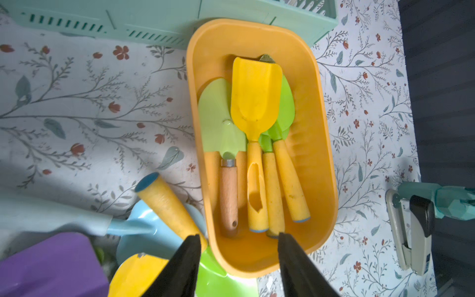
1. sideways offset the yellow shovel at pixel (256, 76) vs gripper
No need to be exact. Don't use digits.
Right by twenty-six millimetres.
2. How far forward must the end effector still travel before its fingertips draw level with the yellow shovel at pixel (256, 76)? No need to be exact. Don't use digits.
One hundred seventy millimetres.
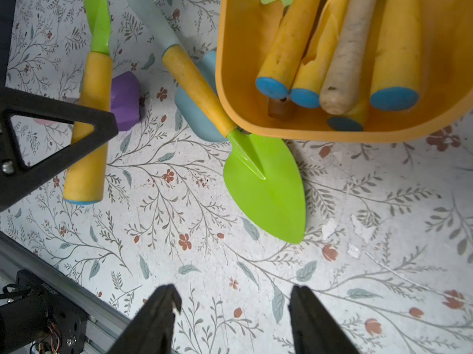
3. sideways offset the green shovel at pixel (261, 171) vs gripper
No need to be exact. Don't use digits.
Right by twenty-four millimetres.
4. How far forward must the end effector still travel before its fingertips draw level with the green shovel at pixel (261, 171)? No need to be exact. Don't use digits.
One hundred forty-seven millimetres.
